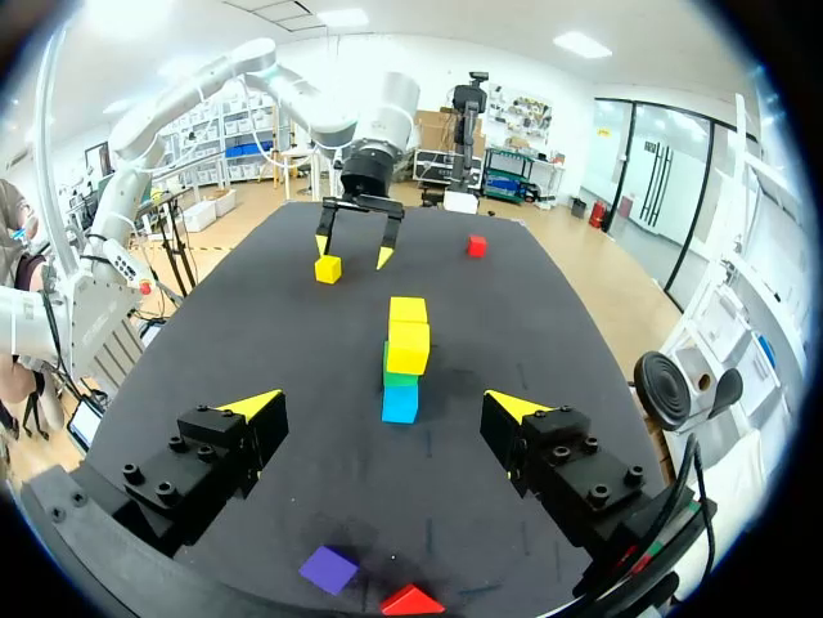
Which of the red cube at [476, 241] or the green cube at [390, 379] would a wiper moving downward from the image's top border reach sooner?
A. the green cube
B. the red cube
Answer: B
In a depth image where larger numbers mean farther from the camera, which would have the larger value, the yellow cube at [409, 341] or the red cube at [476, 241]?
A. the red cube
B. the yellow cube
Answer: A
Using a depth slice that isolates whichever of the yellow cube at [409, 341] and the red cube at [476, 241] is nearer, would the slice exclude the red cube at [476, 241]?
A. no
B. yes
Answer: B
